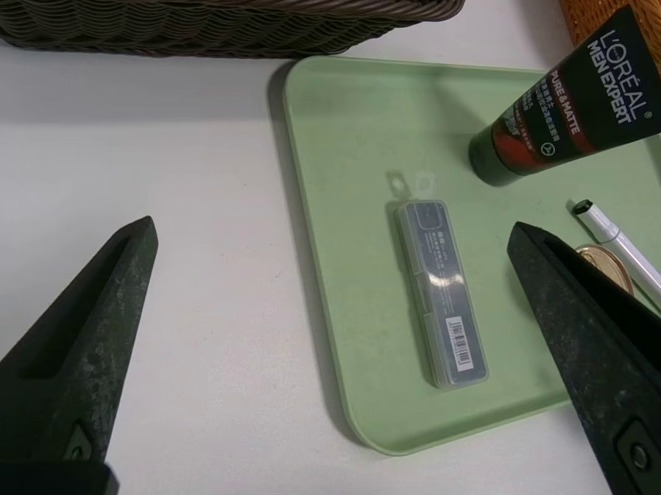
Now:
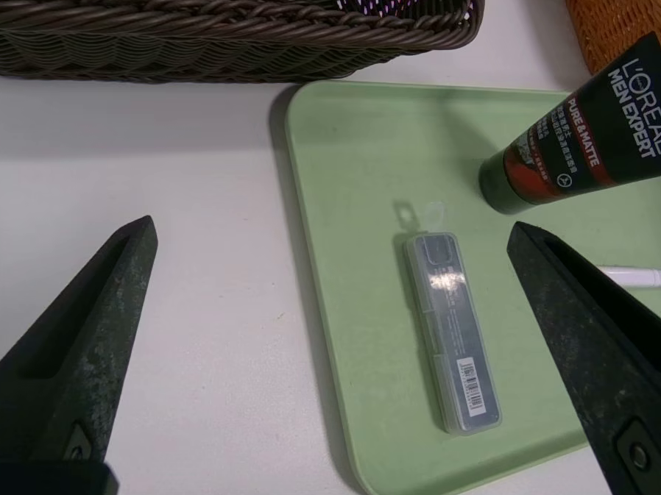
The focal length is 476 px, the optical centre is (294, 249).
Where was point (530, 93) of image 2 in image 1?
[518, 71]
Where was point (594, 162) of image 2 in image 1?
[575, 130]
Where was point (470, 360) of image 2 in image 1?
[459, 318]
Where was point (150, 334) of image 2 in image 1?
[155, 288]
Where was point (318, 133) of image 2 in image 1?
[314, 106]
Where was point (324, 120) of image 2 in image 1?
[320, 94]
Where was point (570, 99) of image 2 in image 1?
[553, 71]
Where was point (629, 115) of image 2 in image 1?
[607, 84]
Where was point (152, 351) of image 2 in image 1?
[157, 303]
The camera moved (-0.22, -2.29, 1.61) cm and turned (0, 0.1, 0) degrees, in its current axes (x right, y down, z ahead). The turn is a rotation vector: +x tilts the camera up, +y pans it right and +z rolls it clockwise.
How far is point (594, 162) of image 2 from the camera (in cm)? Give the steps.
Same point in image 1: (575, 130)
Lens distortion: small
With the camera's turn undone = (575, 130) rotated by (0, -0.1, 0) degrees = (574, 130)
Shift in y = 130 - 162 = -32 px
Pixels from centre = 130 - 249 = -119 px
Depth = (focal length · move down - pixels from centre · move ahead) / shift = (476 · (-2.29) - (-119) · 1.61) / (-32) = (-1090.04 - (-191.59)) / (-32) = -898.45 / (-32) = 28.1 cm
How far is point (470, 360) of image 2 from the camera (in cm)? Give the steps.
Same point in image 1: (459, 318)
Lens distortion: small
With the camera's turn undone = (459, 318) rotated by (0, -0.1, 0) degrees = (458, 318)
Shift in y = 318 - 360 = -42 px
Pixels from centre = 318 - 249 = 69 px
Depth = (focal length · move down - pixels from centre · move ahead) / shift = (476 · (-2.29) - 69 · 1.61) / (-42) = (-1090.04 - 111.09) / (-42) = -1201.13 / (-42) = 28.6 cm
